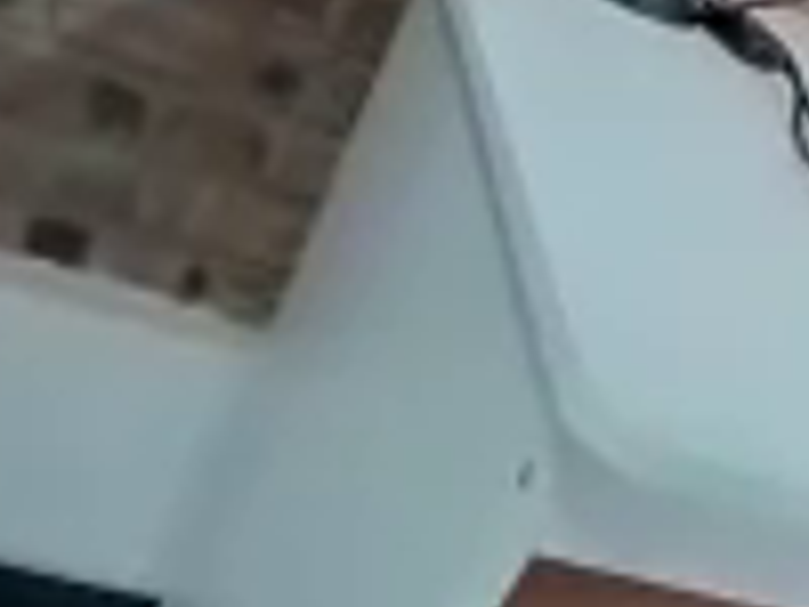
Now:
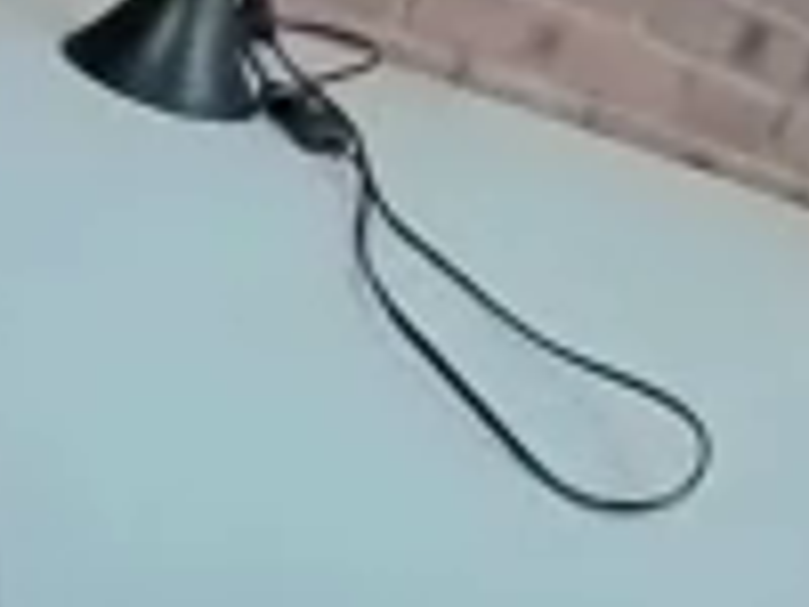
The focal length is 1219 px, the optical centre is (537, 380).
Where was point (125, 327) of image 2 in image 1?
[625, 152]
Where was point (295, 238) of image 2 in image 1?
[743, 119]
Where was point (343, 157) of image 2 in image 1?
[776, 68]
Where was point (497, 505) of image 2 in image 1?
out of view
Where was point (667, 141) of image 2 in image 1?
out of view
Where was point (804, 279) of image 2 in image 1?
out of view
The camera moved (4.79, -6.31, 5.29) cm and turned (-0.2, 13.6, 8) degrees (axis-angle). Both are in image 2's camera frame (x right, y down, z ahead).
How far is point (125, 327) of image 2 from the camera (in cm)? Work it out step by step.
In image 1: (625, 152)
Lens distortion: too large to triangulate
Depth by eye: about 37.6 cm
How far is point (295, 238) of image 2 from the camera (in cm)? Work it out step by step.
In image 1: (743, 119)
Lens distortion: small
Without the rotation = (743, 119) rotated by (0.2, -13.6, -8) degrees = (414, 111)
Parallax in y = 111 - 238 = -127 px
Pixels from centre = 111 - 380 = -269 px
Depth = (focal length * move down - pixels from centre * move ahead) / parallax = (1219 * (-6.31) - (-269) * 5.29) / (-127) = (-7691.89 - (-1423.01)) / (-127) = -6268.88 / (-127) = 49.4 cm
